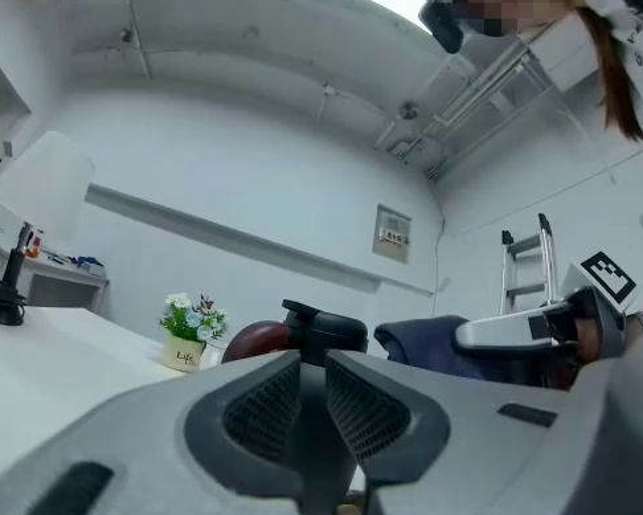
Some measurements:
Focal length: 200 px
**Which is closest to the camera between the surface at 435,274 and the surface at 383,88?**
the surface at 383,88

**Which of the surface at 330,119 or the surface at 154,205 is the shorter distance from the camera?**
the surface at 154,205

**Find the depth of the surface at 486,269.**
1.7 m

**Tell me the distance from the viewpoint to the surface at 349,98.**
1.7 m

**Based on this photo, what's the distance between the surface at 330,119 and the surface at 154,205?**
2.1 m

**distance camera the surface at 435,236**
2.4 m

